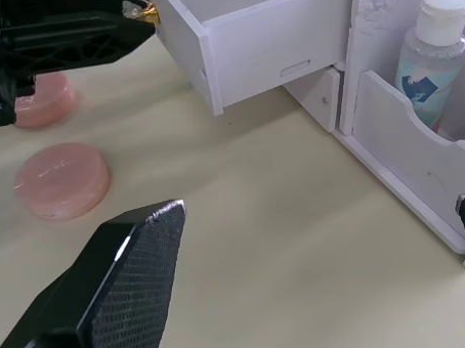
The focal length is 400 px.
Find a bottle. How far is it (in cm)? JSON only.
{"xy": [434, 45], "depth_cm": 19.1}
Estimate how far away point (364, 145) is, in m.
0.261
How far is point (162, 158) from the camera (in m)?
0.279
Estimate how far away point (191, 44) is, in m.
0.192
